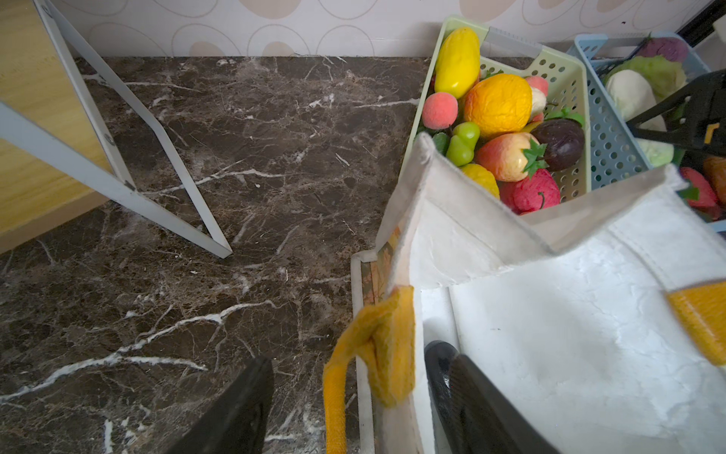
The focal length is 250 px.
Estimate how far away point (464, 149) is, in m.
0.294
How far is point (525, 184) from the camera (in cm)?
30.0
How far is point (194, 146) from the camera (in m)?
0.342
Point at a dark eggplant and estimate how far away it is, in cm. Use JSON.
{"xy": [560, 133], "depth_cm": 29.0}
